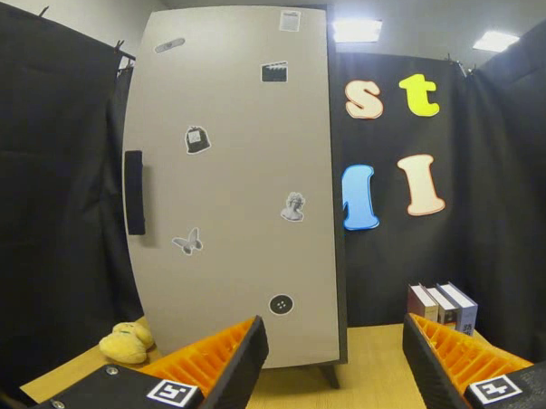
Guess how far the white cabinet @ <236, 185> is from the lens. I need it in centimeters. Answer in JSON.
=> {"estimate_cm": 15.8}
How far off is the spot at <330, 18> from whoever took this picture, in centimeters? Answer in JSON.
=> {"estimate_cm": 14.8}
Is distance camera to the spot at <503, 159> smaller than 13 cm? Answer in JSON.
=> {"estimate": false}
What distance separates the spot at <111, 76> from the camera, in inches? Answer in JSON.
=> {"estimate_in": 13.9}
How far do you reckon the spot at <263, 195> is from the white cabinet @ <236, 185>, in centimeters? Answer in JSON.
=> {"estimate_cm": 1.6}
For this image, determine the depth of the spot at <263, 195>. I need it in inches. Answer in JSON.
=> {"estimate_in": 6.2}
